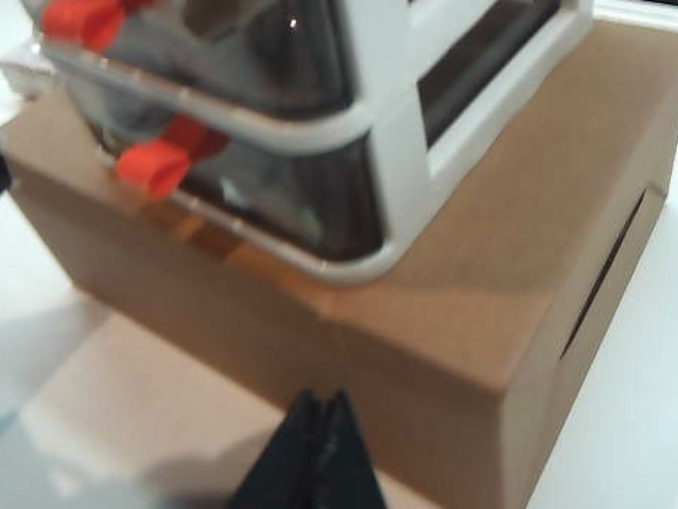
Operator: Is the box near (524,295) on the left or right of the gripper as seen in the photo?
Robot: Right.
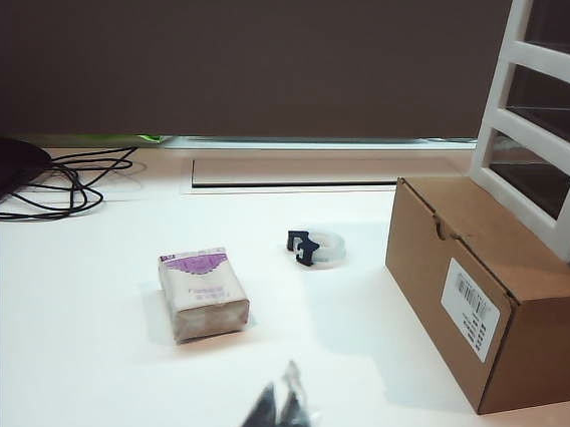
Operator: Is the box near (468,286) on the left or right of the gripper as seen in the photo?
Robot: Right.
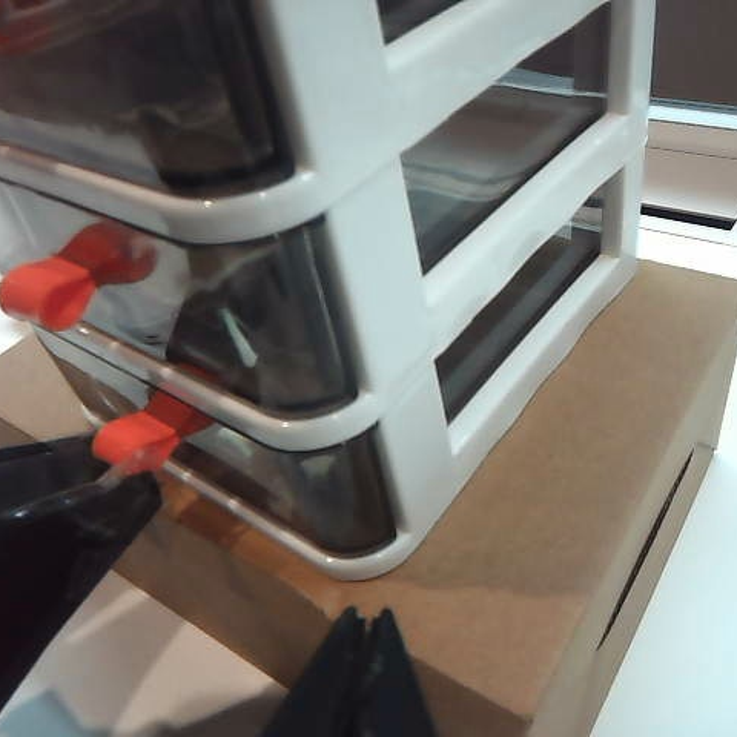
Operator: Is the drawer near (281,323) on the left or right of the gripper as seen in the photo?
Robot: Left.
